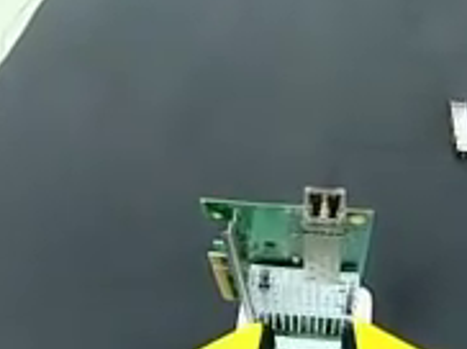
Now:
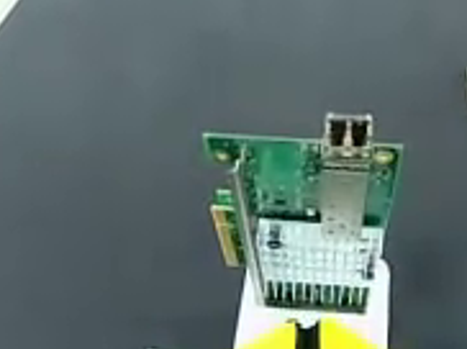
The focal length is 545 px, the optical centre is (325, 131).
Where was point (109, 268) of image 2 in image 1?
[115, 295]
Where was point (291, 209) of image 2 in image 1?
[279, 255]
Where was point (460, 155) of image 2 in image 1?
[441, 188]
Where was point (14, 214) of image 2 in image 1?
[25, 243]
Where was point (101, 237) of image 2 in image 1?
[107, 266]
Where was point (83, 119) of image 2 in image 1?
[88, 151]
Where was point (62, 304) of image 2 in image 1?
[73, 328]
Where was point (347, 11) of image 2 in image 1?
[338, 44]
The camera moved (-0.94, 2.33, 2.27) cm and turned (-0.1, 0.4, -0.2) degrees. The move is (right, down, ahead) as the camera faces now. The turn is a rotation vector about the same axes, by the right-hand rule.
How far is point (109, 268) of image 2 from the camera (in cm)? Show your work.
In image 1: (115, 295)
Lens distortion: too large to triangulate
Depth ≈ 29.5 cm
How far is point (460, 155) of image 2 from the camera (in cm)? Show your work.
In image 1: (441, 188)
Lens distortion: small
Without the rotation = (441, 188) rotated by (0.1, -0.4, 0.2) degrees = (437, 187)
Shift in y = 187 - 155 = 32 px
Pixels from centre = 187 - 131 = 56 px
Depth = (focal length · move down - pixels from centre · move ahead) / shift = (545 · 2.33 - 56 · 2.27) / 32 = (1269.85 - 127.12) / 32 = 1142.73 / 32 = 35.7 cm
